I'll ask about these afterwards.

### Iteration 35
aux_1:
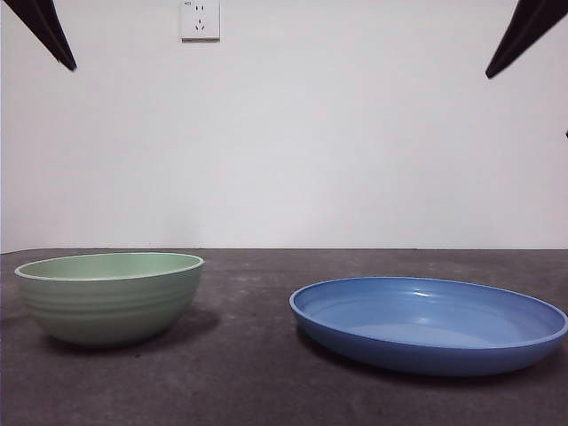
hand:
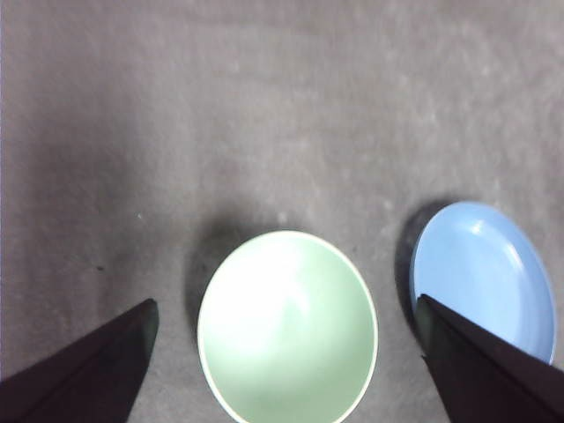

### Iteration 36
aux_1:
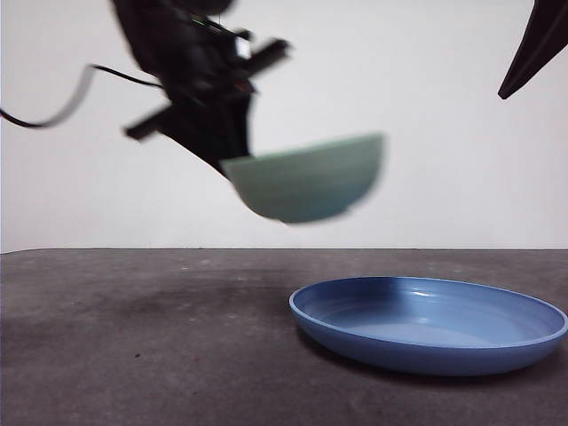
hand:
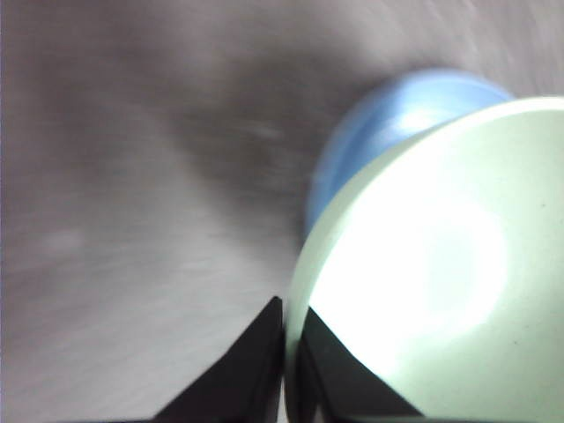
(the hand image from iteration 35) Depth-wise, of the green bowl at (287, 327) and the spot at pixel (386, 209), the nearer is the green bowl at (287, 327).
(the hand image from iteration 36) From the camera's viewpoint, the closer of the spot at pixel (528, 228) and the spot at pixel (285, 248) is the spot at pixel (528, 228).
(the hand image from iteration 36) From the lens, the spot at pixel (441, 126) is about 9 cm away.
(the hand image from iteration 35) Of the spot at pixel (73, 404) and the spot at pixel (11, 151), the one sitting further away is the spot at pixel (11, 151).
